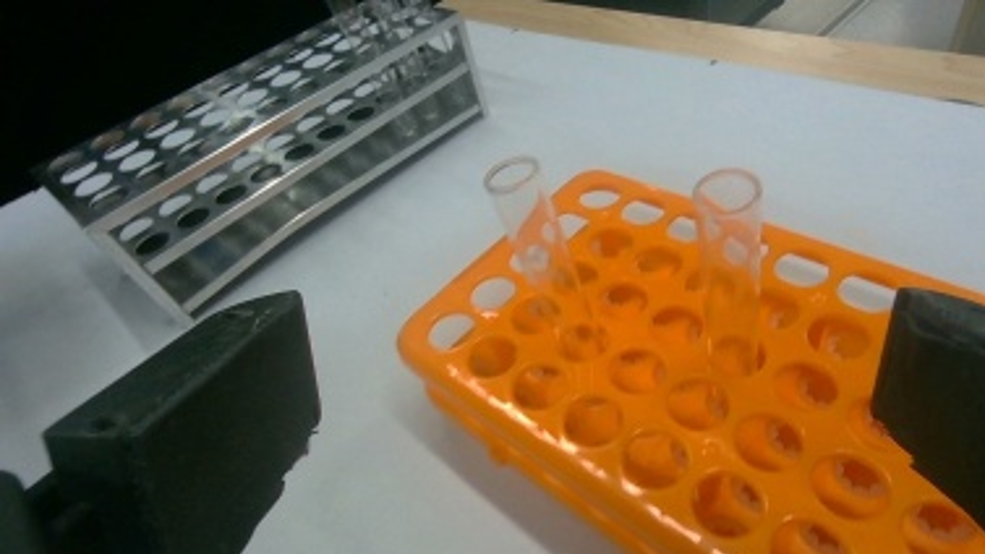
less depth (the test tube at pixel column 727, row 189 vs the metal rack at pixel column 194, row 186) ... the test tube
